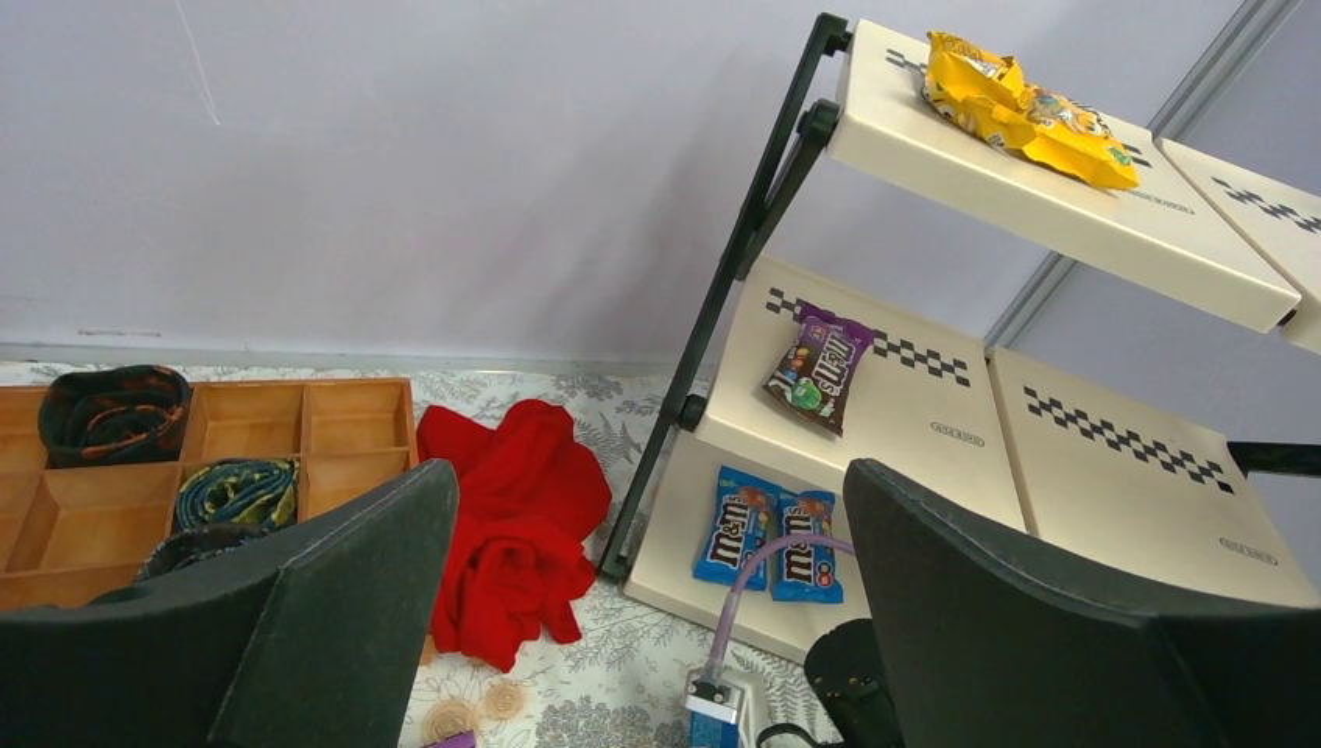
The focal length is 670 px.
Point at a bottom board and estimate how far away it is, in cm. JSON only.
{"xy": [778, 627], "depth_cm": 57.3}
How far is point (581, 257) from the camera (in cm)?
70.7
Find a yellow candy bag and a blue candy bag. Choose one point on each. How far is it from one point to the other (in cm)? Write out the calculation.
Yellow candy bag: at (1021, 117), depth ≈ 33.3 cm
Blue candy bag: at (804, 561), depth ≈ 61.0 cm
Difference across the image ≈ 30.1 cm
Depth difference = 61.0 - 33.3 = 27.7 cm
Total distance = sqrt(difference across the image^2 + depth difference^2) = sqrt(30.1^2 + 27.7^2) = 40.9 cm
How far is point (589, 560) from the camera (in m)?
0.602
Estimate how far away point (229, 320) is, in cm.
65.2
